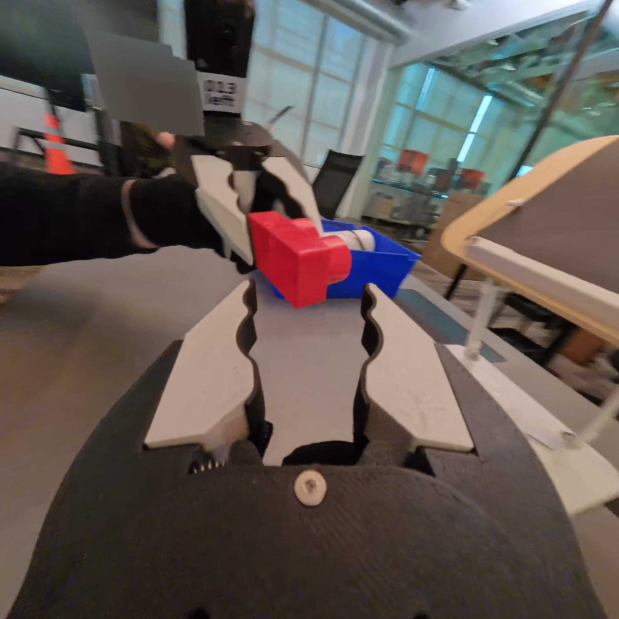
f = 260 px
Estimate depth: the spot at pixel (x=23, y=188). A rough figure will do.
That's 26 centimetres.
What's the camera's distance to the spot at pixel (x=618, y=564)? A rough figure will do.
Its depth is about 20 centimetres.
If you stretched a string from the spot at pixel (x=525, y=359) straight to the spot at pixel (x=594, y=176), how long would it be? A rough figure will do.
approx 30 centimetres
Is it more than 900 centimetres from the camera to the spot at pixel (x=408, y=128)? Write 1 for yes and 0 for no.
0
